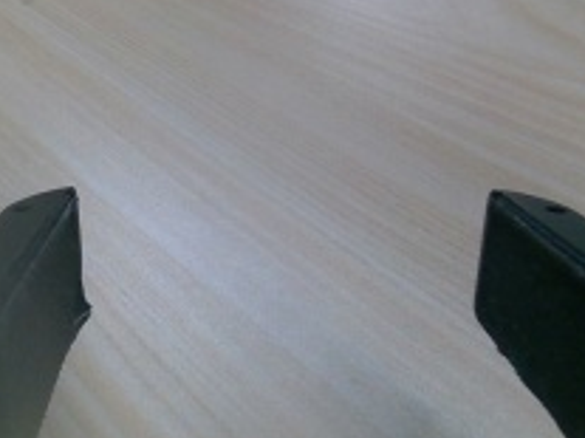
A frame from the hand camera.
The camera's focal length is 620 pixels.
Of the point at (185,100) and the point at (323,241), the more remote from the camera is the point at (185,100).
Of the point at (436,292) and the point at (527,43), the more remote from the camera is the point at (527,43).
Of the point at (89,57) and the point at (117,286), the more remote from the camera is the point at (89,57).
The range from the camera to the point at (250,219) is seventeen centimetres.
